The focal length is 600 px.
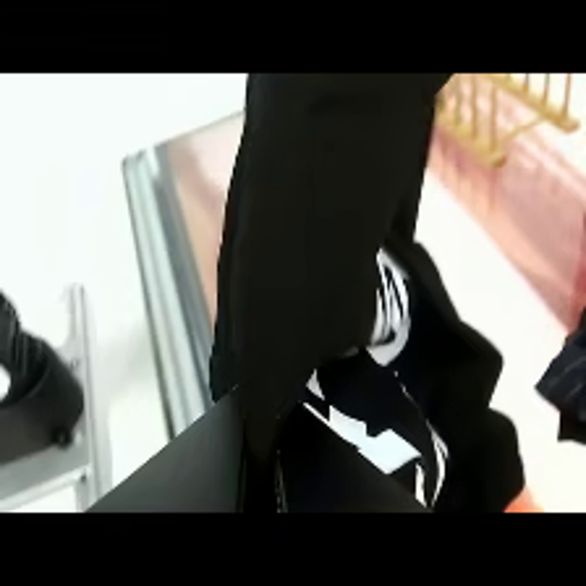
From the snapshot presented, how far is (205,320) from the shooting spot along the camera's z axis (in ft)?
2.359

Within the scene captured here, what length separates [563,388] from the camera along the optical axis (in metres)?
0.470

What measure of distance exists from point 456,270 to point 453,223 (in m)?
0.079

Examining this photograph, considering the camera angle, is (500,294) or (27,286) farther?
(27,286)

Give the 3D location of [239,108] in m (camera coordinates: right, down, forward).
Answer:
(-0.026, -0.388, 1.077)

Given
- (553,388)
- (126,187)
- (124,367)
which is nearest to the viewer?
(553,388)

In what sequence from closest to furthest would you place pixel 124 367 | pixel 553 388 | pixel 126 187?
pixel 553 388, pixel 124 367, pixel 126 187

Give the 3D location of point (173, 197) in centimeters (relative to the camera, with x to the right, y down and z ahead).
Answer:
(-12.3, -19.5, 91.8)

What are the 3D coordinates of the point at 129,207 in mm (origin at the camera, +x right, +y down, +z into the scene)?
(-194, -182, 935)

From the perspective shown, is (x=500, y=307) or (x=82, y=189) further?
(x=82, y=189)

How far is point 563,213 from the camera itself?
2.165 feet

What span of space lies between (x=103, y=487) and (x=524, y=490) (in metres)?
0.388

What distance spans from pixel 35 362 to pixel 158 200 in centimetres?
39.2

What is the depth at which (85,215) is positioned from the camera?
95.7 cm

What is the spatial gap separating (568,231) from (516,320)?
0.136m

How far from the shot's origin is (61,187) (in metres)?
1.042

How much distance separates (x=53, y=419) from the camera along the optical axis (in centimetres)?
64.7

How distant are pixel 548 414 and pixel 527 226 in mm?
244

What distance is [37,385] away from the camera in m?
0.616

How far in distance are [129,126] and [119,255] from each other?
1.137ft

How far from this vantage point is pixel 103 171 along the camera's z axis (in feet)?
3.394

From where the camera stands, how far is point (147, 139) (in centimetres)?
109.6
